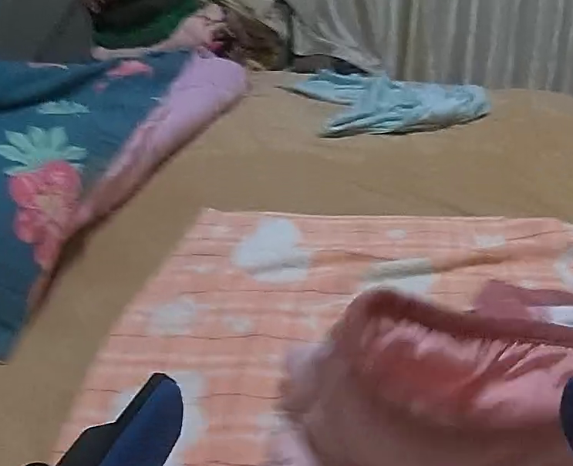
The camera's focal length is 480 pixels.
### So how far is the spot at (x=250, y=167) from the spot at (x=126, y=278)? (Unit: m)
0.365 m.

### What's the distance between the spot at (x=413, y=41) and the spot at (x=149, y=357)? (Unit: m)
2.390 m.

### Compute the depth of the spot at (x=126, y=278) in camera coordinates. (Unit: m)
0.551 m.

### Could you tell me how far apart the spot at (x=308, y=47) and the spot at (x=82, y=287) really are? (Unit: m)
2.186 m.

